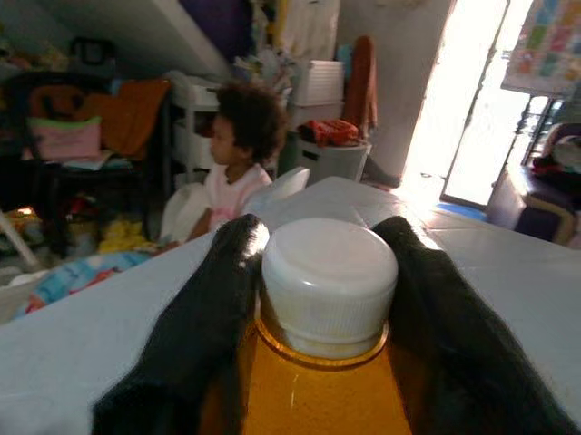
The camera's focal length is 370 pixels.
**Question:** Which is the far one, the surface at (x=301, y=336) or the surface at (x=15, y=374)? Reply in plain English.
**Answer:** That's the surface at (x=15, y=374).

**Question:** Camera distance of the surface at (x=104, y=290)? Reply in plain English.
**Answer:** Depth: 35.5 cm.

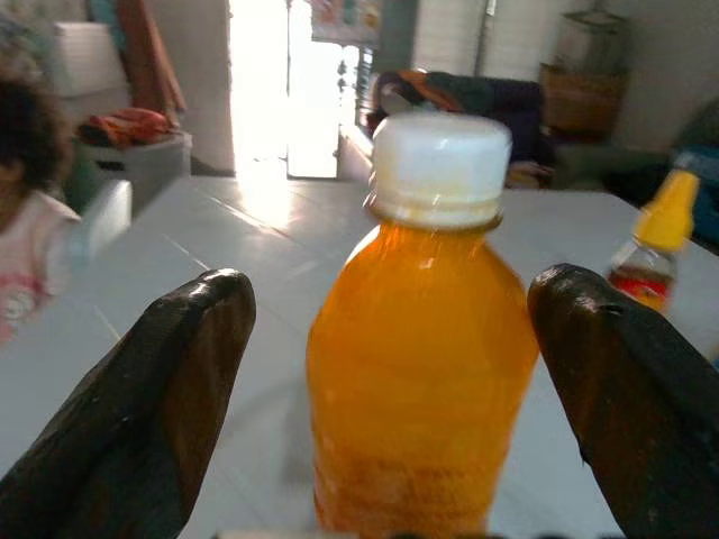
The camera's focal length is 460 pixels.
**Question:** Which is the far one, the surface at (x=293, y=264) or the surface at (x=653, y=377)? Reply in plain English.
**Answer:** That's the surface at (x=293, y=264).

**Question:** Camera distance of the surface at (x=394, y=385)? Reply in plain English.
**Answer:** Depth: 9.9 cm.

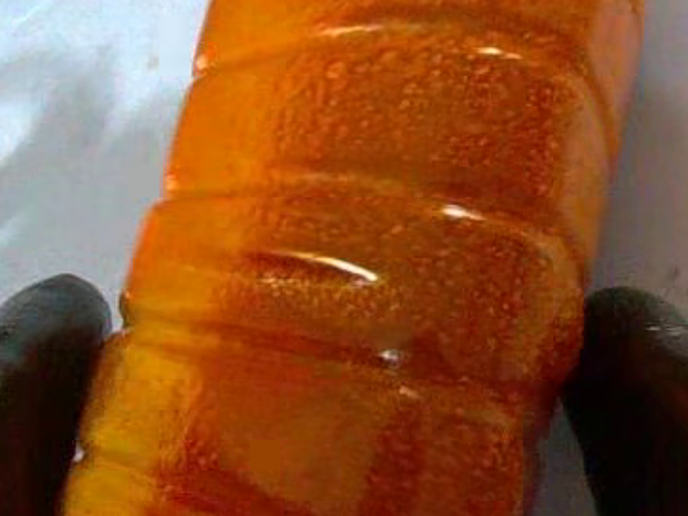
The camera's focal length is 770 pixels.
**Question:** Camera distance of the surface at (x=427, y=507)? Reply in plain English.
**Answer:** Depth: 6.7 cm.

